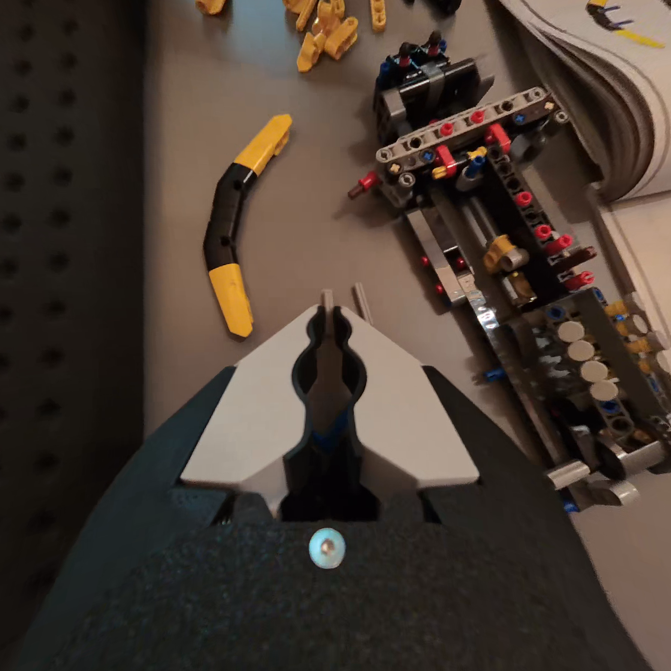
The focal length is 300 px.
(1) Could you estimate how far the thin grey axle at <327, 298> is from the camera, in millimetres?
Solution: 152 mm
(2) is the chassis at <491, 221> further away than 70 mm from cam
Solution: Yes
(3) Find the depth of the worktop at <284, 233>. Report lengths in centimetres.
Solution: 16.3 cm
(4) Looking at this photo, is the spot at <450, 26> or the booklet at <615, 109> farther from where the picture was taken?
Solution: The spot at <450, 26>
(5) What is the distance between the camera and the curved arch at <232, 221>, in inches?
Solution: 6.1 in
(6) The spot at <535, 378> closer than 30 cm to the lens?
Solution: Yes
